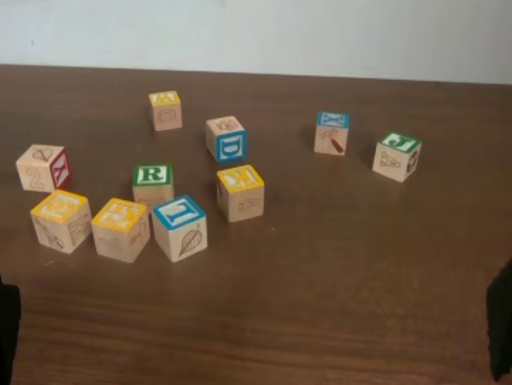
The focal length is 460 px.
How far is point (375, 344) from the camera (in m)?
0.277
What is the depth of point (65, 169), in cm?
41.6
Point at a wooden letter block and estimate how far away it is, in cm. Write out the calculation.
Position in the image: (119, 220)
Edge pixels: (92, 224), (149, 236)
Span in pixels = sqrt((149 - 92)**2 + (236 - 224)**2) = 58 px
True span ~ 4.2 cm
Depth = focal length * true span / span in pixels = 460 * 4.2 / 58 = 33.3 cm
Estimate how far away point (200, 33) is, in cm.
62.9
